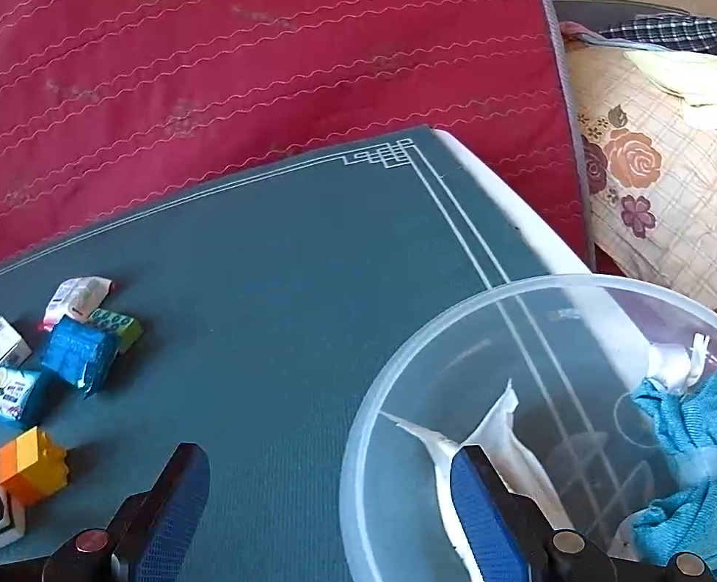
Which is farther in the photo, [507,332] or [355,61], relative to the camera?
[355,61]

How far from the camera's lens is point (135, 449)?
9.52 inches

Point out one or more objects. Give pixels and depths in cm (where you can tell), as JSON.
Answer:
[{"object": "clear bowl", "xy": [363, 539]}, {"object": "blue cloth", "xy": [693, 459], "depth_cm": 13.8}, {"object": "white wrapper", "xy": [502, 444], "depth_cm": 16.4}]

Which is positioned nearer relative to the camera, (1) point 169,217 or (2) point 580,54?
(1) point 169,217

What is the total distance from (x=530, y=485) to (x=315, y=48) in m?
0.640

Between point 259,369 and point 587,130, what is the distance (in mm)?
848

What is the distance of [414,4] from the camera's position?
596 millimetres

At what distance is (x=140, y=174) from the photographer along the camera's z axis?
0.625 meters

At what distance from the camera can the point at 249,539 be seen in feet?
0.617

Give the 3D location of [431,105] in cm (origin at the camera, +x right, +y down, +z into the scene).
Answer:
(11.5, -28.9, 65.4)

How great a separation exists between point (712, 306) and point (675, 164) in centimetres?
28.1

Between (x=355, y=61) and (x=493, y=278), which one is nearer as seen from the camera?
(x=493, y=278)

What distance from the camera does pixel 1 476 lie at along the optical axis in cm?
19.9

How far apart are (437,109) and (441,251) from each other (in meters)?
0.411

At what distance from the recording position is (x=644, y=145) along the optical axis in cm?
74.2

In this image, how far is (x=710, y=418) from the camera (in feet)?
0.457

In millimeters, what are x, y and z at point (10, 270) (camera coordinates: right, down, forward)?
(-507, -43, 520)

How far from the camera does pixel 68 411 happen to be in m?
0.278
